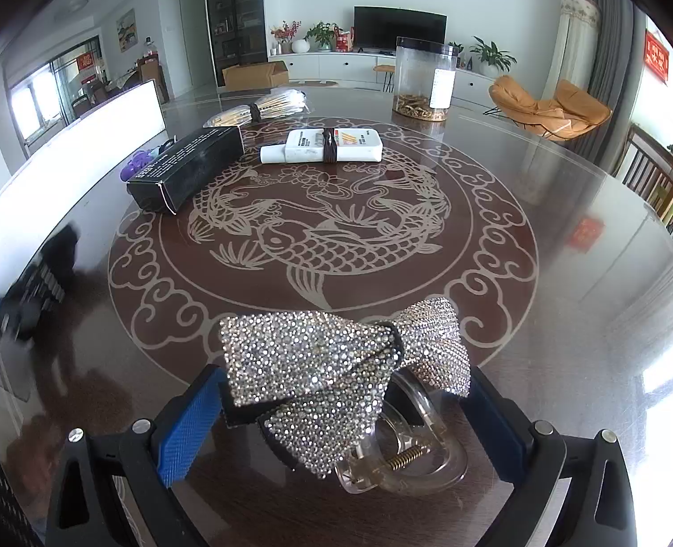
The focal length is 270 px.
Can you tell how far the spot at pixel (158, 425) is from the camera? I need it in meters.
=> 0.06 m
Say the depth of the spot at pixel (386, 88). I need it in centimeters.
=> 220 cm
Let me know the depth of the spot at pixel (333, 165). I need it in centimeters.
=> 23 cm
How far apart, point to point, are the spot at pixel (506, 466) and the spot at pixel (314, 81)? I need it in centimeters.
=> 314 cm
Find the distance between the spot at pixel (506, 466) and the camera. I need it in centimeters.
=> 6 cm
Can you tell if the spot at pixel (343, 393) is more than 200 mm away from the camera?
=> no
